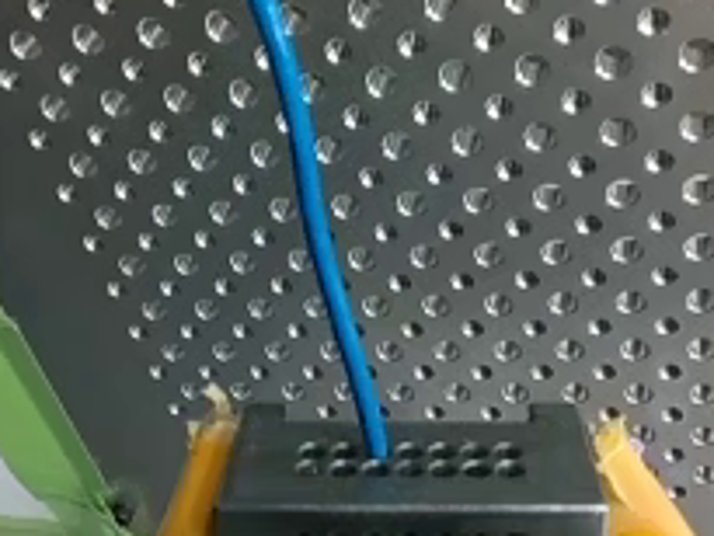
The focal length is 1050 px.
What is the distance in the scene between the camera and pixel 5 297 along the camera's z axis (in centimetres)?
37.7

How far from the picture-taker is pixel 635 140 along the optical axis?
277 millimetres

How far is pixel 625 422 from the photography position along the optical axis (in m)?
0.347

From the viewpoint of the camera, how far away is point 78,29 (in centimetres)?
29.5

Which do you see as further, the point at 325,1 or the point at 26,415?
the point at 26,415

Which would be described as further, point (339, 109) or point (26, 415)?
point (26, 415)

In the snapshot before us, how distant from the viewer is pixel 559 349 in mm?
335

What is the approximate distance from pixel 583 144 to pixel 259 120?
91mm

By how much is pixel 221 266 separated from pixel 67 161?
2.23 inches

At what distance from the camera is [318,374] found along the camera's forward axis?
1.210 ft

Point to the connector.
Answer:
(416, 502)

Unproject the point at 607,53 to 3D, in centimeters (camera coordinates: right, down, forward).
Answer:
(6.3, -5.4, 26.5)

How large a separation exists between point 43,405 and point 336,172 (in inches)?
7.10

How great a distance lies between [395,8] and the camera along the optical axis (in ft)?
0.879

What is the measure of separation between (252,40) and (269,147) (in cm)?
3.7

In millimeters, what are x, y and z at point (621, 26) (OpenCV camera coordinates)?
(65, -59, 257)

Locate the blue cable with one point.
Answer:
(311, 168)

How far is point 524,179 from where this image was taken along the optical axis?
0.293 meters

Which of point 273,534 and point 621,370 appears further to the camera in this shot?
point 621,370
